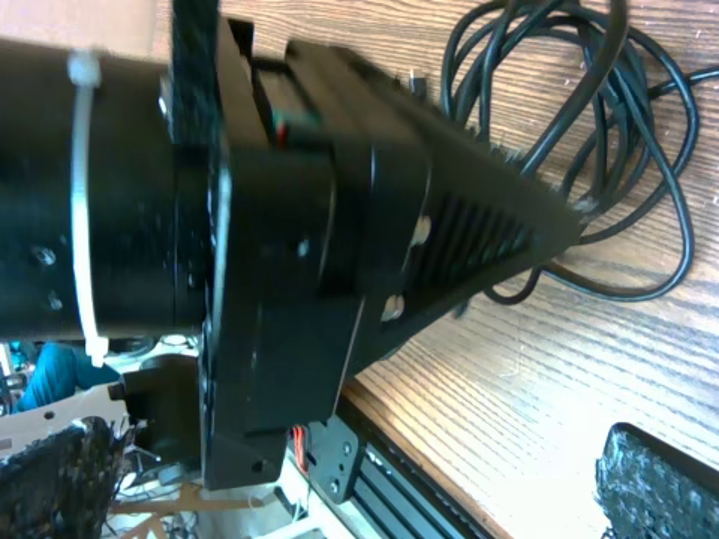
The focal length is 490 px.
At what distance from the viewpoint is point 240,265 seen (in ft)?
0.202

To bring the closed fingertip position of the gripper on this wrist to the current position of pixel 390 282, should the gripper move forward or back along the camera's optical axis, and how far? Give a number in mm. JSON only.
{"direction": "back", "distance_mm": 22}

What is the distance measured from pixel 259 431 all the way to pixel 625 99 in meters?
0.231

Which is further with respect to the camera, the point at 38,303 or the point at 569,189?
the point at 569,189

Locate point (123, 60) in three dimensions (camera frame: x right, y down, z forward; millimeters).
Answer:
(-41, -37, 85)

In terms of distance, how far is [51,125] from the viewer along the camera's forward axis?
0.243 ft

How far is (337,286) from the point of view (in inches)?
2.67

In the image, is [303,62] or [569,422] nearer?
[303,62]

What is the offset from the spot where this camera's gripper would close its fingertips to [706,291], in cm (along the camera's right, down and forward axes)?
(15.8, -2.4, 12.4)

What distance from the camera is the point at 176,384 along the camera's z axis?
34.4cm

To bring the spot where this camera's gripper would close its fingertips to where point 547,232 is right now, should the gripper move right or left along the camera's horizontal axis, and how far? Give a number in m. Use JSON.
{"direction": "right", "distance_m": 0.049}

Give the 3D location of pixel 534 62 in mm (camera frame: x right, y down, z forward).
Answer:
(102, -121, 279)

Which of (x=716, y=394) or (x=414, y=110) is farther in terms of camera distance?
(x=716, y=394)

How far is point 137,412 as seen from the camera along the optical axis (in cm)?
32.5

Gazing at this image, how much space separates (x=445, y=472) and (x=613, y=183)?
22.0 centimetres

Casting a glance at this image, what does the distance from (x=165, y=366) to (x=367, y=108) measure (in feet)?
1.051

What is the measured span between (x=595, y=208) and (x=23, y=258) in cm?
24.9

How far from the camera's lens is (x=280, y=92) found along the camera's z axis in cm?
7.6

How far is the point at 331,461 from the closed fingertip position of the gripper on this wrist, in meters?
0.326

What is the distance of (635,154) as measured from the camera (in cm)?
23.9

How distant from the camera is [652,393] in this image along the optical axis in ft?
0.780

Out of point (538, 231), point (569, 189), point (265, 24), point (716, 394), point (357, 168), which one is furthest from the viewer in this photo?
point (265, 24)

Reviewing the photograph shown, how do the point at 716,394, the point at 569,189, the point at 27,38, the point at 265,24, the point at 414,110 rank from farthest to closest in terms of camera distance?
the point at 27,38
the point at 265,24
the point at 569,189
the point at 716,394
the point at 414,110

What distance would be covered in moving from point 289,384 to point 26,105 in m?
0.058

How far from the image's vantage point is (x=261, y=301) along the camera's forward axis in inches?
2.55

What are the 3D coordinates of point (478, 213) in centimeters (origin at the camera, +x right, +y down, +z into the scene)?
(2.8, -1.3, 11.2)

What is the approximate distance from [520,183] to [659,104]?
0.171 m
